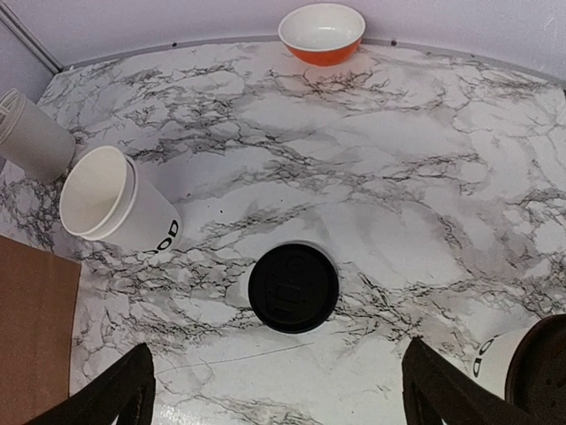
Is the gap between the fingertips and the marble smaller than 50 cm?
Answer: yes
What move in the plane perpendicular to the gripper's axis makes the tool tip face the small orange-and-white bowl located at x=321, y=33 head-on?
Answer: You'd go 6.8 cm to the right and 14.7 cm up.
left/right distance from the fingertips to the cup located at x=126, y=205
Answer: Something like 12.5 cm to the left.
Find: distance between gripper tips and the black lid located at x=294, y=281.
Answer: That's about 19.0 cm.
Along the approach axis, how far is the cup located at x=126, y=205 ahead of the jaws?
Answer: 15.2 cm in the pointing direction.
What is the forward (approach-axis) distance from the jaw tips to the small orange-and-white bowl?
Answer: Looks like 40.2 cm.
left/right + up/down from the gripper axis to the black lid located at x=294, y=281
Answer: The sideways and vertical offset from the gripper's axis to the black lid located at x=294, y=281 is 1.7 cm to the right and 9.6 cm down.
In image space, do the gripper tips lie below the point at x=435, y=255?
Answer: Yes.
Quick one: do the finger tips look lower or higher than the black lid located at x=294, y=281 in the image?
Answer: In the image, the finger tips appear lower than the black lid located at x=294, y=281.
